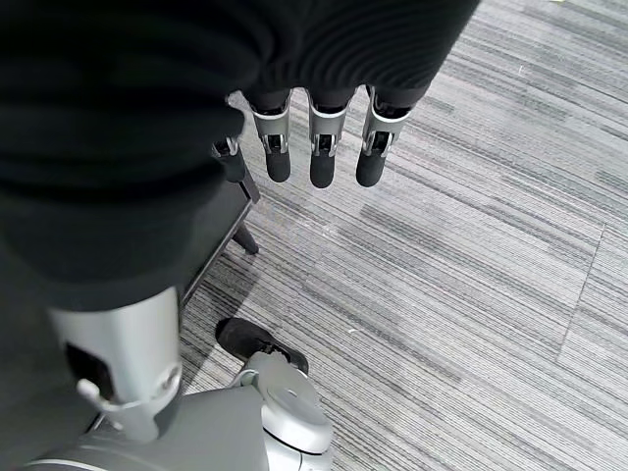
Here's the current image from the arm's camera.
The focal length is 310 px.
Input: Can you measure point (599, 224) to point (479, 40)? In cm, please. Format: JSON
Output: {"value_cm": 49.9}
Input: Can you measure point (297, 34) to point (482, 139)? In cm, please. Format: JSON
Output: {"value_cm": 75.7}
Input: Can you measure point (81, 342) to point (270, 102)? In cm, please. Format: JSON
Output: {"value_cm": 11.6}
Input: Guess how far point (81, 342) is from the lens. In cm, please. Format: JSON
Output: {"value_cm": 6.3}
Input: Checking: how far is point (270, 102) from my camera right now? In cm, please. Format: JSON
Output: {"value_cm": 13.6}
Input: Is distance camera to point (599, 224) smaller than 40 cm? Format: JSON
Output: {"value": false}
